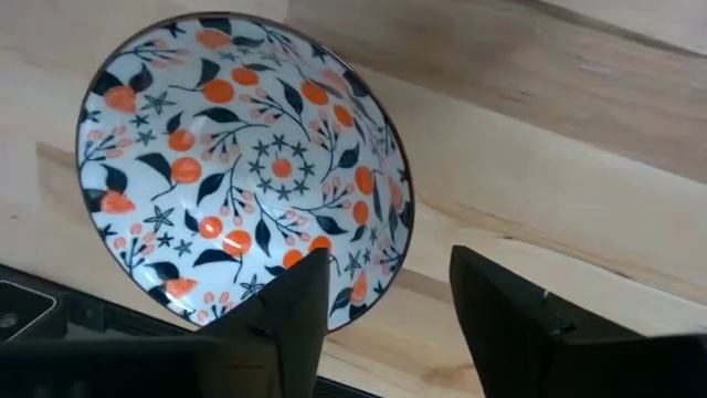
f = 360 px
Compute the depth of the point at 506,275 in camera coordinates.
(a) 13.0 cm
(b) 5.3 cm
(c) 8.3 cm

c

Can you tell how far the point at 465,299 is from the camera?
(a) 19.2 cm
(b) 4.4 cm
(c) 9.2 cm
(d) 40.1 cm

c

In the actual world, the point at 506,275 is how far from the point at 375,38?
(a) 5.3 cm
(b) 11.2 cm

b

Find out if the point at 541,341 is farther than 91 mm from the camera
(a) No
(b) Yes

a

